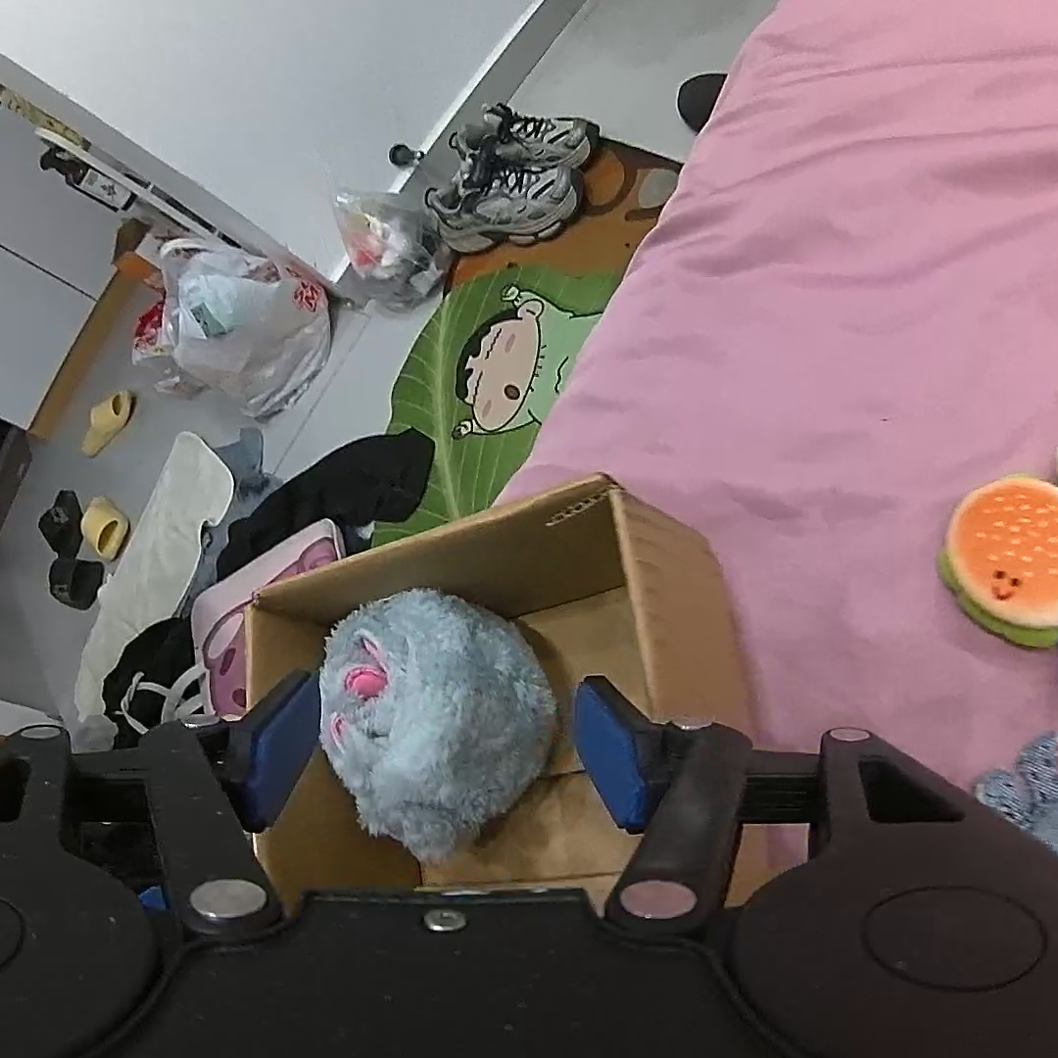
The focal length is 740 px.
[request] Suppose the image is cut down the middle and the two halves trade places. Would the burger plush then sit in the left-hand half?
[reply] Yes.
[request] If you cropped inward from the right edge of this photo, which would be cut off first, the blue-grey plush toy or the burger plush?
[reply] The burger plush.
